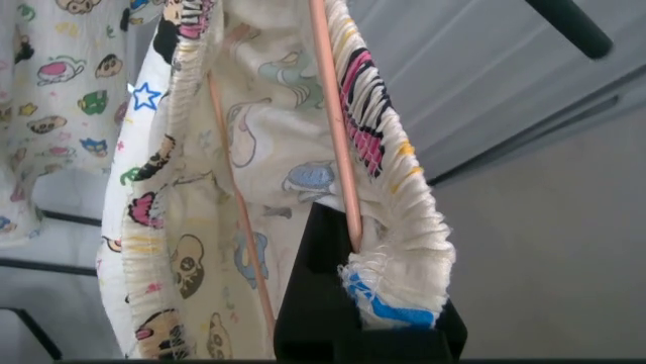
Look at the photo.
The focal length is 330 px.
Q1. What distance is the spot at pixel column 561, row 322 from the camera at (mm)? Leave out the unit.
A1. 948

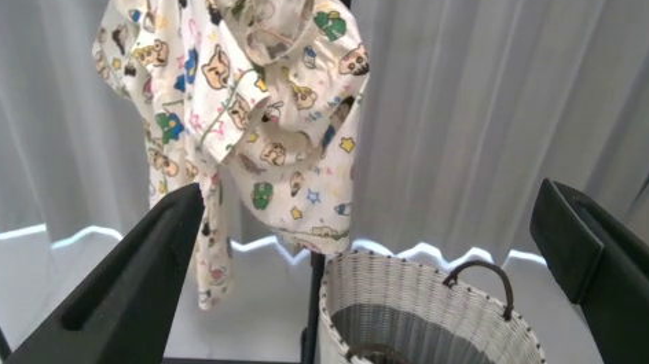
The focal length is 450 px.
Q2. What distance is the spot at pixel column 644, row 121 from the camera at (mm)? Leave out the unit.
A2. 1399

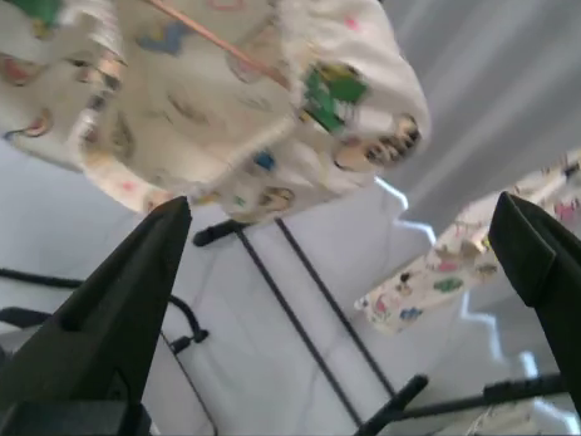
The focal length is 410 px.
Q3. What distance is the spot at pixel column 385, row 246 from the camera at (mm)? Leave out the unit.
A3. 1403

